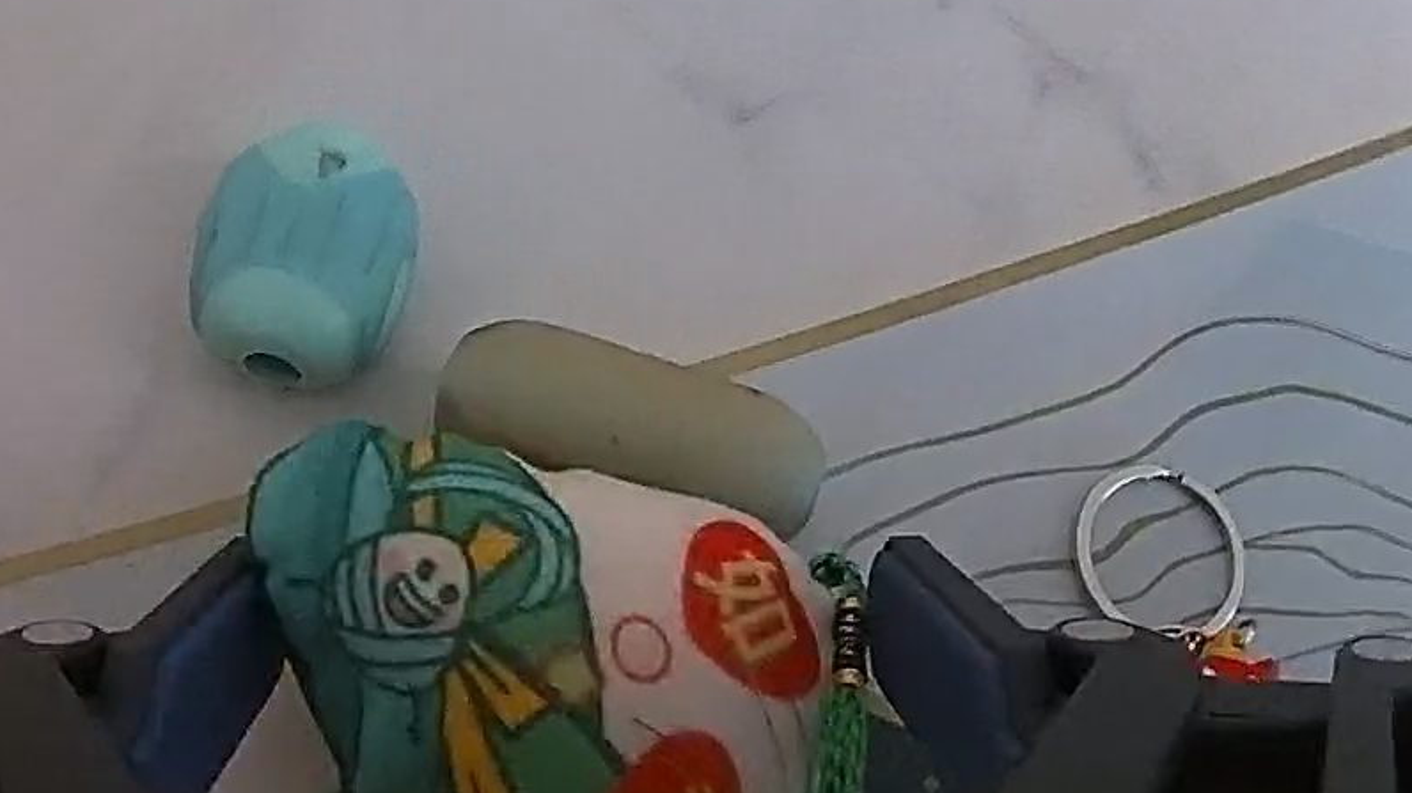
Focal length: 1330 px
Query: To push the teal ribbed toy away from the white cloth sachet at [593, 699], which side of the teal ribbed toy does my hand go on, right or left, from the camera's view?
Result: Right.
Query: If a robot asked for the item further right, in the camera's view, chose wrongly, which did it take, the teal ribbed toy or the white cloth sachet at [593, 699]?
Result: The teal ribbed toy.
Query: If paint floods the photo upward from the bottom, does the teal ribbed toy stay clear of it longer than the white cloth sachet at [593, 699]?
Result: Yes.
